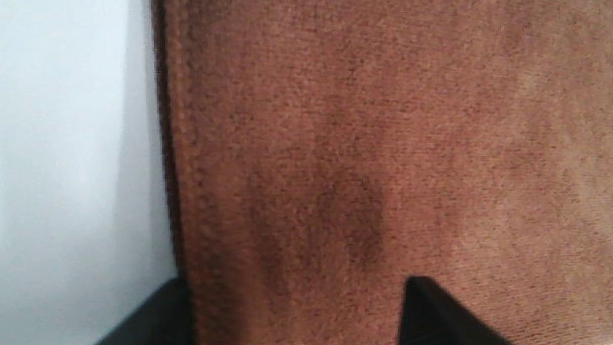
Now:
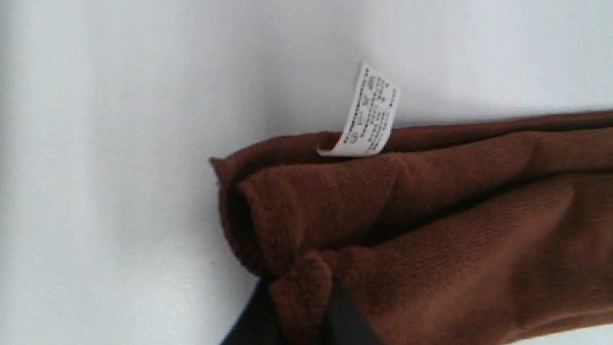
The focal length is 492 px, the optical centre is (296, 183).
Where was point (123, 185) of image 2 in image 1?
out of view
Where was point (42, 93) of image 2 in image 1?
out of view
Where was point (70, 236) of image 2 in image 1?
out of view
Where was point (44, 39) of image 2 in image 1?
out of view
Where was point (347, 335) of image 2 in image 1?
on the gripper
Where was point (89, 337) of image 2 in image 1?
out of view
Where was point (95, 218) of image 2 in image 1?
out of view
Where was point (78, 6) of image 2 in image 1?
out of view
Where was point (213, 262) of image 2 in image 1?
out of view
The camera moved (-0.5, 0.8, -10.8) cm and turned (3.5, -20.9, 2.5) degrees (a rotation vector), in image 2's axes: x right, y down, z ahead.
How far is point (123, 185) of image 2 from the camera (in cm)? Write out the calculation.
In image 1: out of view, so can't triangulate
Depth ~ 22.1 cm
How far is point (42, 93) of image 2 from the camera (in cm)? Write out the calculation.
In image 1: out of view, so can't triangulate
Depth ~ 21.4 cm
